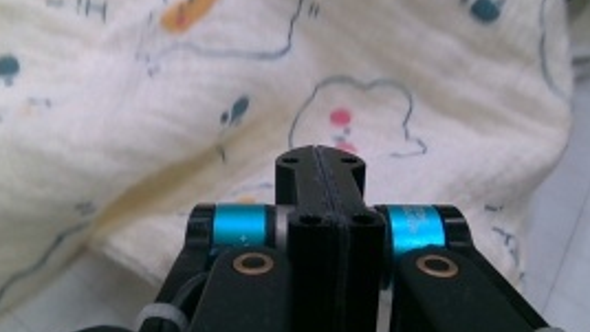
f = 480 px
From the look of it, pixel 542,100 is 185 millimetres from the camera.
Pixel 71,40 has a depth from the camera of 170 millimetres.
Of pixel 73,141 and pixel 227,284, the more remote from the camera is pixel 73,141.
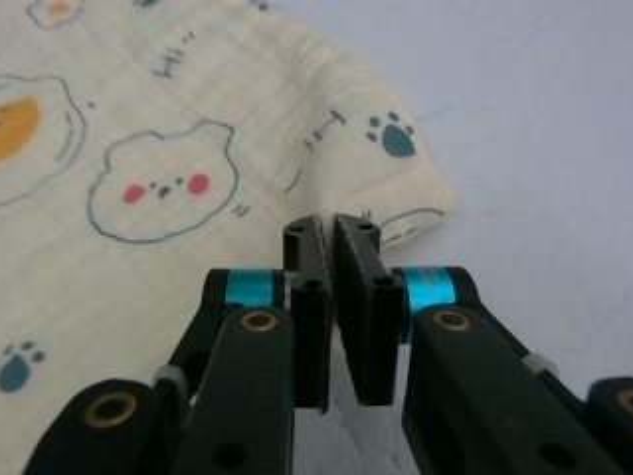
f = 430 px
From the look of it, pixel 398,159 is 118 millimetres from the camera.
Pixel 366,329 has a depth from the camera of 76 millimetres.
Of pixel 461,339 and pixel 341,309, the more remote from the camera is pixel 341,309.
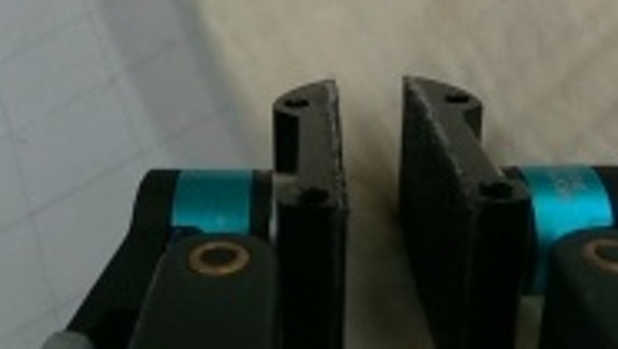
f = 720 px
From the look of it, pixel 18,117 is 145 millimetres from the camera.
Pixel 28,297 has a depth from the camera of 127 millimetres.
Of pixel 327,217 and pixel 81,247, the more remote from the camera is pixel 81,247.
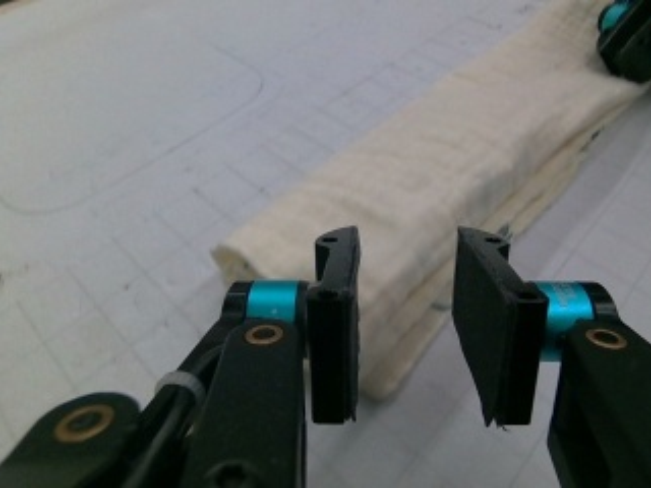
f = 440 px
From the look of it, pixel 9,98 is 263 millimetres from the camera.
Pixel 173,192 has a depth from the camera of 203 millimetres.
Of pixel 645,316 and pixel 603,104, the more remote from the camera is pixel 603,104.
